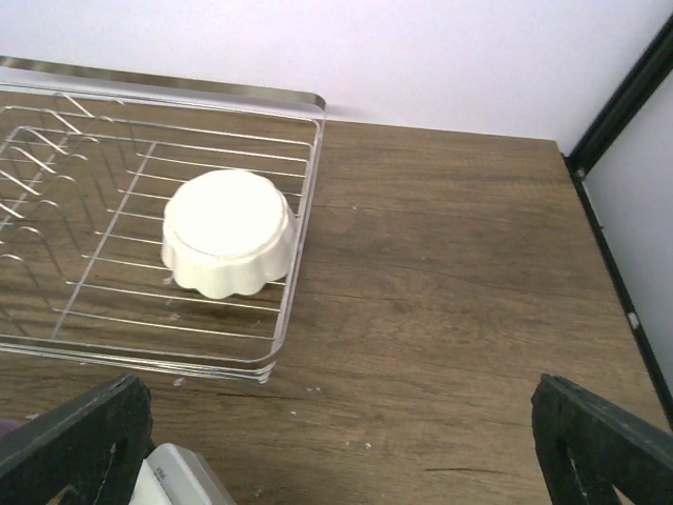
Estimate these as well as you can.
I want to know how far point (561, 346) is from the camera. In millimetres, please.
418
Camera-to-point (144, 426) range in millimetres?
94
600 millimetres: is point (544, 283) farther than that from the camera? Reply YES or NO.
NO
Estimate the distance from the camera to point (122, 163). In millimetres, please.
518
